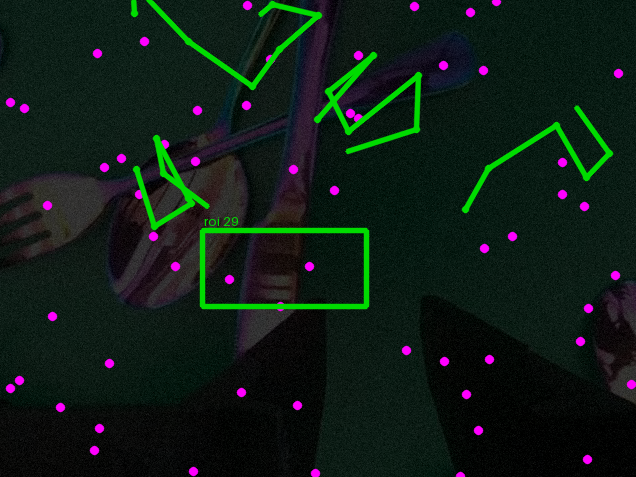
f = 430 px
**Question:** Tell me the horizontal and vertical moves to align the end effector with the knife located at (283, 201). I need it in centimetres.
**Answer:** Left by 2.9 centimetres and up by 1.5 centimetres.

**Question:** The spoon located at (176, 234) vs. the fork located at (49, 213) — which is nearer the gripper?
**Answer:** The spoon.

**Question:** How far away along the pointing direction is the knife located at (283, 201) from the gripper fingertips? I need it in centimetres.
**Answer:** 6.4 centimetres.

